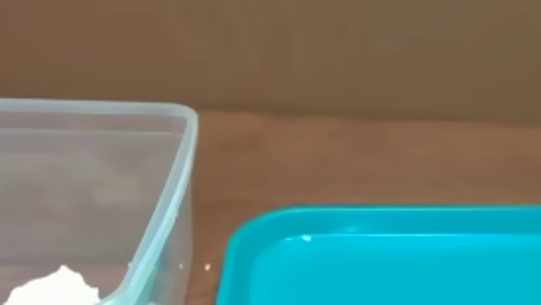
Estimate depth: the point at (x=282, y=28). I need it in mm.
The camera is 594 millimeters from the point at (x=282, y=28).
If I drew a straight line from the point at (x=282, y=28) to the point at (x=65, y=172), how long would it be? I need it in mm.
I get 263 millimeters.
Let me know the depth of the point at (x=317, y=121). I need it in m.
Estimated at 0.608 meters.
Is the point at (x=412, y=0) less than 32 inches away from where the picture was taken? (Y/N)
Y.
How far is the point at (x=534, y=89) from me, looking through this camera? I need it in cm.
It's about 58.5 centimeters away.
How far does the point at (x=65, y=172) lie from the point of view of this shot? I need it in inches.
The camera is 15.7 inches from the point at (x=65, y=172).
